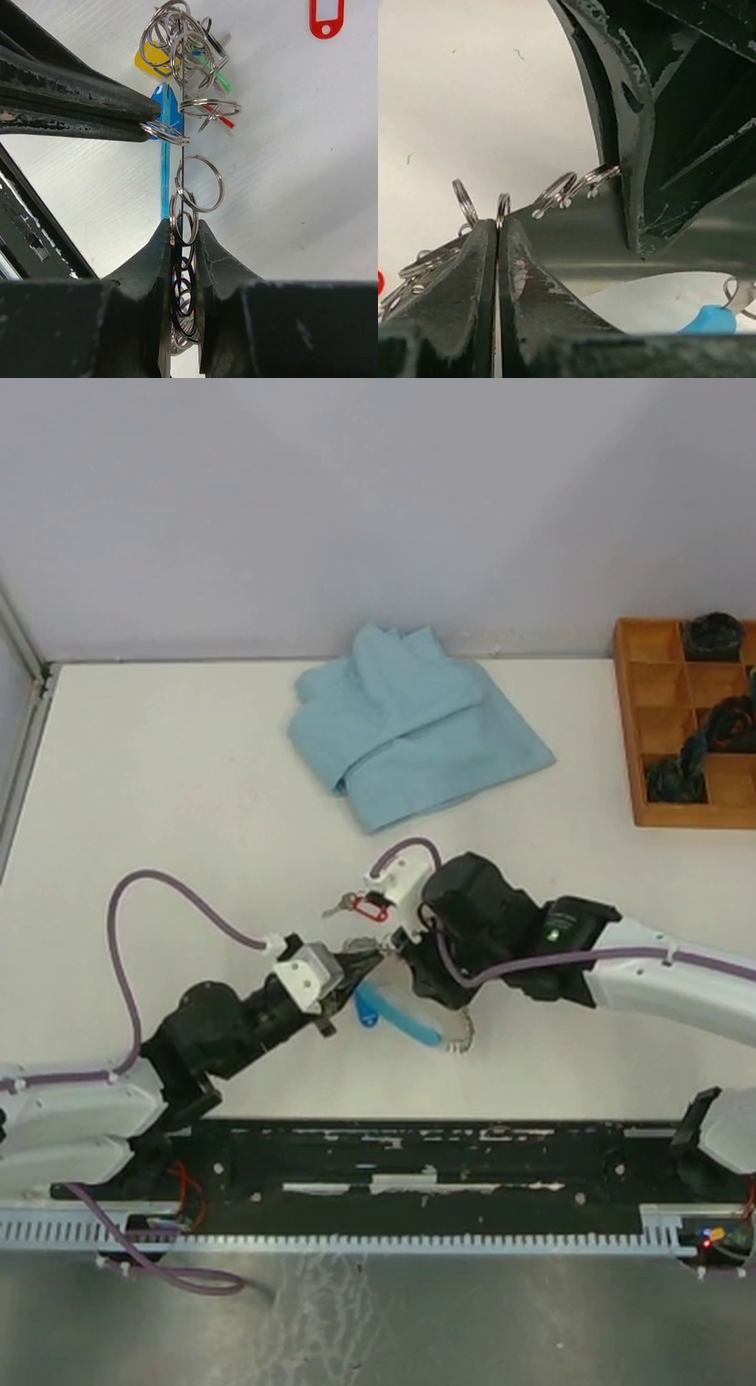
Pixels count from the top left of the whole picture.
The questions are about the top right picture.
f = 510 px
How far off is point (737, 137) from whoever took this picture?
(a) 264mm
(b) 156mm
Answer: b
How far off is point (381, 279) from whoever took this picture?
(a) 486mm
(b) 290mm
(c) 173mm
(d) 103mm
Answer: b
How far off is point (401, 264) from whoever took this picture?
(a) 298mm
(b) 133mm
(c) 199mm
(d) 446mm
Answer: a
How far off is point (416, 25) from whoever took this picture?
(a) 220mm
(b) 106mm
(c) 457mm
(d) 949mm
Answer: c
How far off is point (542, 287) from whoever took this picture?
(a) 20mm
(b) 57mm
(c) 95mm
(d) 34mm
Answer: c
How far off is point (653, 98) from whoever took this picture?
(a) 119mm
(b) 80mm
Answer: a
